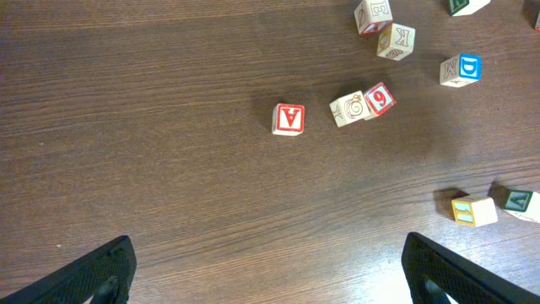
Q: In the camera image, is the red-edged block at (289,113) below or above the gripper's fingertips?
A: Above.
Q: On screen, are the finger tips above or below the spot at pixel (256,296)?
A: Above.
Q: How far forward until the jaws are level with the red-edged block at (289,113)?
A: 21.2 cm.
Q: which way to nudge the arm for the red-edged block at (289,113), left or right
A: Right.
